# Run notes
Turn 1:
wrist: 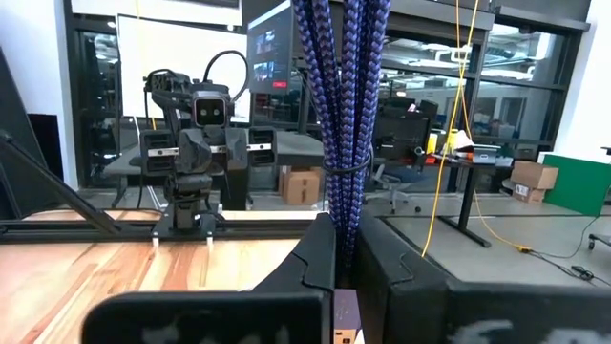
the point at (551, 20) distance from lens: 4.05 m
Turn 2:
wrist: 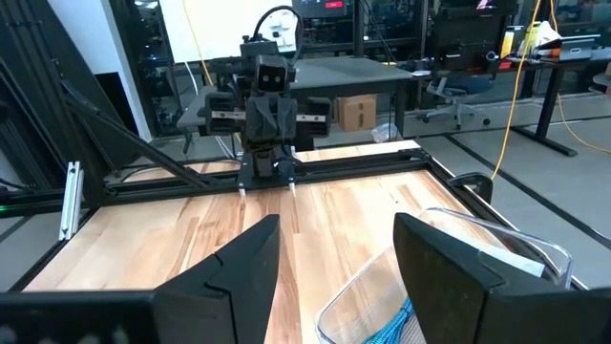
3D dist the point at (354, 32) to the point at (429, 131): 2.17 m
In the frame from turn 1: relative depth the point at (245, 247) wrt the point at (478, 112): -3.78 m
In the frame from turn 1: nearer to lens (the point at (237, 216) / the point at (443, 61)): The point at (237, 216)
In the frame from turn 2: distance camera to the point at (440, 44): 2.02 m
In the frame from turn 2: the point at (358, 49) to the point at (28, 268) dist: 1.30 m
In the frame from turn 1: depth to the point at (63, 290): 0.47 m
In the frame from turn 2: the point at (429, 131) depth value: 3.23 m
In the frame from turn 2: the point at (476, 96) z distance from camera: 3.41 m
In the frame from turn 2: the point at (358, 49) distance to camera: 1.37 m
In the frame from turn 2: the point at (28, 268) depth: 0.50 m
